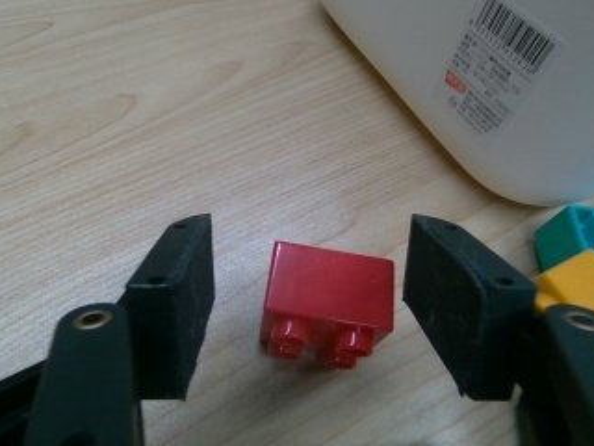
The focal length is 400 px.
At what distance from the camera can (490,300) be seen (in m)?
0.070

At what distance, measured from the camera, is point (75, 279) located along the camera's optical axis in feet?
0.405

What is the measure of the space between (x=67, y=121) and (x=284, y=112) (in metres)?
0.088

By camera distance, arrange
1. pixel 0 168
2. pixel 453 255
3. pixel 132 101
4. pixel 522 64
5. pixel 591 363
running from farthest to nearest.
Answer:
1. pixel 132 101
2. pixel 0 168
3. pixel 522 64
4. pixel 453 255
5. pixel 591 363

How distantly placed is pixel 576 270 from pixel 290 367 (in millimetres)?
83

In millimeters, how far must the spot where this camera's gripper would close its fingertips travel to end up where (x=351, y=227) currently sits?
38

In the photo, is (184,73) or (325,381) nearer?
(325,381)

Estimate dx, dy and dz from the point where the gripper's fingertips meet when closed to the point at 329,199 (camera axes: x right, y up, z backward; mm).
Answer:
(9, 15, -39)

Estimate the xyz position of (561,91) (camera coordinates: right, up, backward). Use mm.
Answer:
(70, 35, -112)

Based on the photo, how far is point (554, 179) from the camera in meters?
0.134

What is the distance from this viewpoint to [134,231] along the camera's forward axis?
0.134 m

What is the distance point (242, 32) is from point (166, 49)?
38mm

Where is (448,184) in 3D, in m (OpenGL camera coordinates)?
(0.059, 0.015, -0.163)

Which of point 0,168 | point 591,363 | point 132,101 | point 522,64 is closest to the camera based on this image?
point 591,363

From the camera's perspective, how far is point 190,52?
18.2 centimetres

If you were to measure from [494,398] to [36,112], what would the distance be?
179mm

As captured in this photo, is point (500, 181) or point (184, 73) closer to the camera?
point (500, 181)

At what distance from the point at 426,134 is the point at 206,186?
0.314 feet

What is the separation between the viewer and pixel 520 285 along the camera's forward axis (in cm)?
7.0

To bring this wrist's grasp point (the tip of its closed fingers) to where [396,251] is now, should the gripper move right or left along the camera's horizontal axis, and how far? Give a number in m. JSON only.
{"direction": "right", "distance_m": 0.032}

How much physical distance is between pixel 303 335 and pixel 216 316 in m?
0.039

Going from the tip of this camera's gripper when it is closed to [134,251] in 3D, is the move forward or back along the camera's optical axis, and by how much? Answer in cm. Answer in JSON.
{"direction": "forward", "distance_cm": 1.8}

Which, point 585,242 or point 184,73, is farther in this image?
point 184,73

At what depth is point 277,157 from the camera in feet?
0.521

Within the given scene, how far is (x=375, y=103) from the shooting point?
0.181 metres

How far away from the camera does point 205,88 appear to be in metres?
0.172

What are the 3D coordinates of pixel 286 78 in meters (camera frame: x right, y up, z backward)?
(-0.005, 0.065, -0.182)
